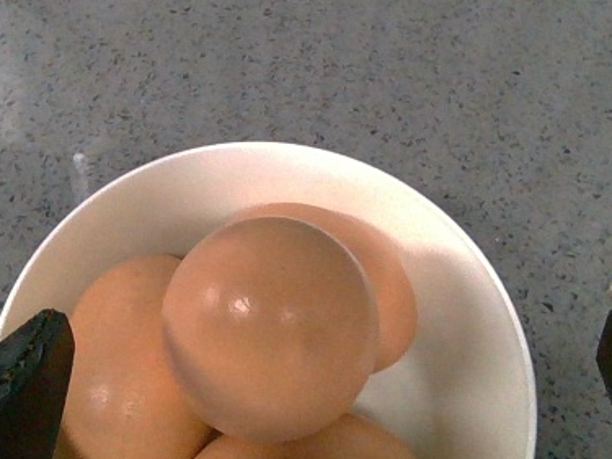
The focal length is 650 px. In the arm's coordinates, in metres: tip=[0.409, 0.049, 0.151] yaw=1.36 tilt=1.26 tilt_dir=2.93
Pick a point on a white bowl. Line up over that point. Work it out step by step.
White bowl: at (478, 320)
Spot straight below the gripper: (312, 368)
Error right in the picture ≈ 0.044 m
Error up in the picture ≈ 0.030 m
Picture right, in the arm's axes = (cos(yaw), sin(yaw)) = (cos(1.36), sin(1.36)) = (0.209, 0.978)
Picture up, in the arm's axes = (-sin(yaw), cos(yaw)) = (-0.978, 0.209)
Move = error right × picture right + error up × picture up = 0.044 × (0.209, 0.978) + 0.030 × (-0.978, 0.209) = (-0.020, 0.049) m
Goal = tip + move = (0.409, 0.049) + (-0.020, 0.049) = (0.389, 0.098) m
Length of the move = √((-0.020)² + 0.049²) = 0.053 m
Already lined up (within 0.02 m)? 0.053 ≥ 0.02, so no
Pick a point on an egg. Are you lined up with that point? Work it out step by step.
Egg: at (270, 327)
Spot straight below the gripper: (312, 368)
Error right in the picture ≈ -0.007 m
Error up in the picture ≈ 0.005 m
Picture right, in the arm's axes = (cos(yaw), sin(yaw)) = (cos(1.36), sin(1.36)) = (0.209, 0.978)
Picture up, in the arm's axes = (-sin(yaw), cos(yaw)) = (-0.978, 0.209)
Move = error right × picture right + error up × picture up = -0.007 × (0.209, 0.978) + 0.005 × (-0.978, 0.209) = (-0.006, -0.006) m
Goal = tip + move = (0.409, 0.049) + (-0.006, -0.006) = (0.403, 0.043) m
Length of the move = √((-0.006)² + (-0.006)²) = 0.008 m
Lined up (within 0.02 m)? 0.008 < 0.02, so yes
